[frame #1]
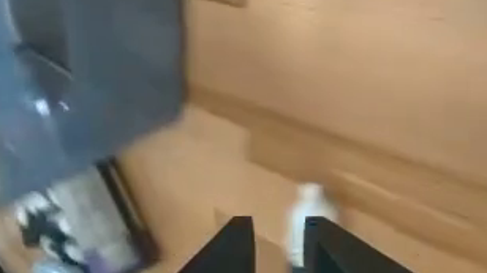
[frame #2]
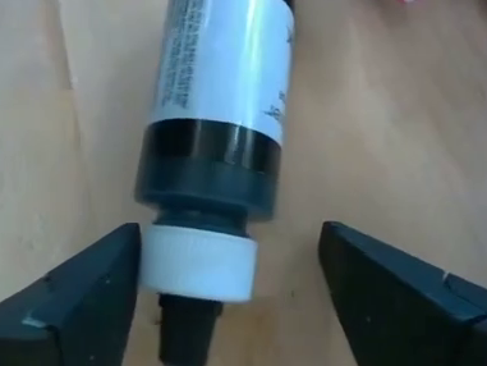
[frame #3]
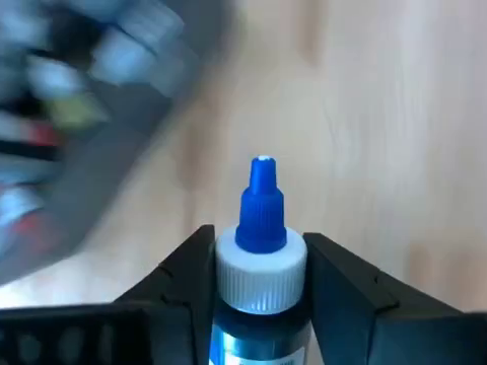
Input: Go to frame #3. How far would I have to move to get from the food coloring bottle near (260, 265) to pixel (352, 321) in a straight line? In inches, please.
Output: Around 1.0 inches, point to point.
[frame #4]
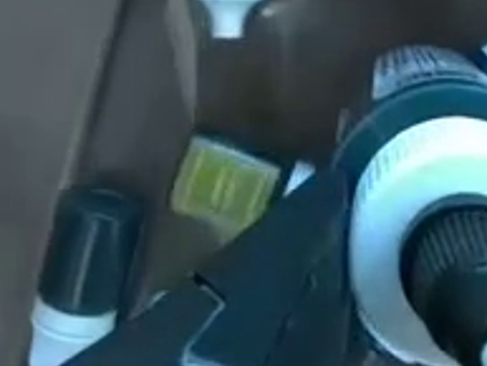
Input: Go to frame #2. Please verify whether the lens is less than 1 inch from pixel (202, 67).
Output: no
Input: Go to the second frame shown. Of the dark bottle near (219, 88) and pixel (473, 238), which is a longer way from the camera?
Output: Looks like pixel (473, 238).
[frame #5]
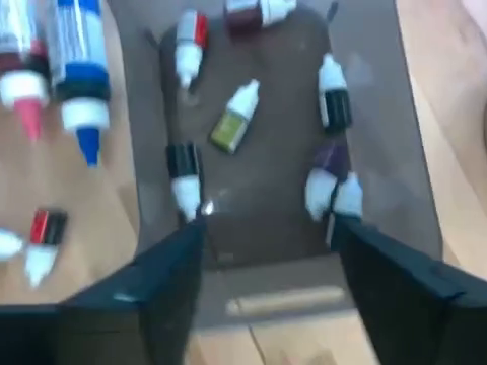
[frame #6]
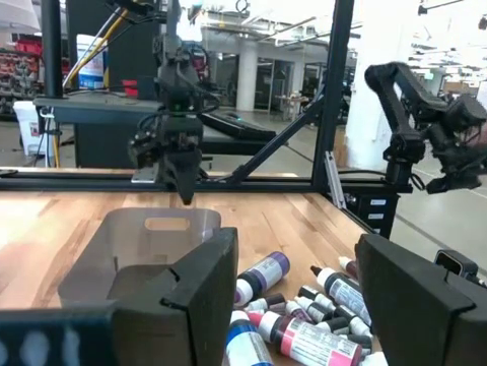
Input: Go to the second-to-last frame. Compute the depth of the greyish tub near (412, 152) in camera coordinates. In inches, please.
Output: Close to 8.7 inches.
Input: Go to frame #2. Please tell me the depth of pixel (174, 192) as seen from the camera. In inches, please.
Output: Depth: 3.3 inches.
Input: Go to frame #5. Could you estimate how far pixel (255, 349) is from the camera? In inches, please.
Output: 8.5 inches or so.
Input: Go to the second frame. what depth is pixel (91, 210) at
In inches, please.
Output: 4.8 inches from the camera.
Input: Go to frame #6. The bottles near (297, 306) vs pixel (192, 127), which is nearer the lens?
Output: It looks like the bottles near (297, 306) is nearer.
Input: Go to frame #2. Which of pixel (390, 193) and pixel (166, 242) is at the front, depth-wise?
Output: Pixel (166, 242) sits closer.
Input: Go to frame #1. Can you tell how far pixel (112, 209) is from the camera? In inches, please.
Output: 10.3 inches.
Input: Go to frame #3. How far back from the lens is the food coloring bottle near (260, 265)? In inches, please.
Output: 3.3 inches, roughly.
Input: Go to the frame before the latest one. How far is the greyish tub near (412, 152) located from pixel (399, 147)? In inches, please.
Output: That's roughly 0.4 inches.
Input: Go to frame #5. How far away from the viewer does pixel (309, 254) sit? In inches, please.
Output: Looks like 8.6 inches.
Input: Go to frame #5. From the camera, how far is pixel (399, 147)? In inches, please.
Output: That's 8.8 inches.
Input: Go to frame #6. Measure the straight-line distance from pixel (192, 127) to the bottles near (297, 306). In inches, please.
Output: About 12.2 inches.
